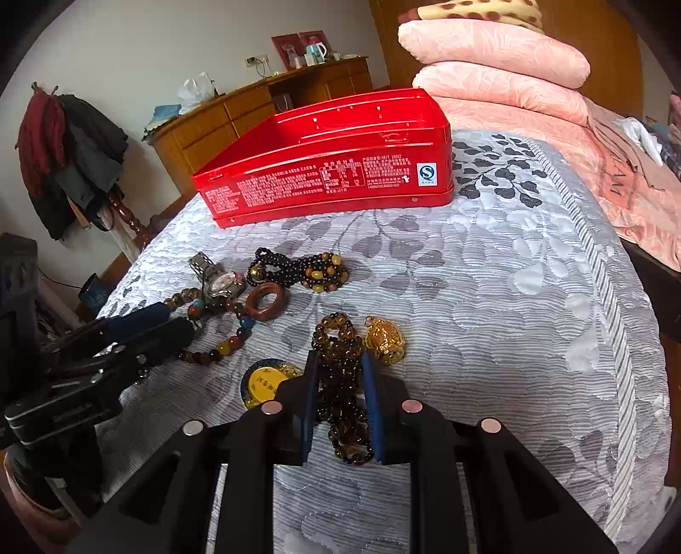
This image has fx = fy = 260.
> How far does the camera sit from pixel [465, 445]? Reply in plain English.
I'd estimate 6.3 centimeters.
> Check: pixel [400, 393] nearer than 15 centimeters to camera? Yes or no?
Yes.
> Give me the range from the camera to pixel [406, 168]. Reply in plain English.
Close to 17.7 centimeters.
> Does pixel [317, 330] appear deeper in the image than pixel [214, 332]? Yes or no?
No.
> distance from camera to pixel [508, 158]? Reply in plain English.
It's about 23.0 centimeters away.
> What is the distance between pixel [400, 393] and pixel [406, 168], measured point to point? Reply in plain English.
roughly 15.9 centimeters
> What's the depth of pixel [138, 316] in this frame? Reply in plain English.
I'd estimate 14.7 centimeters.
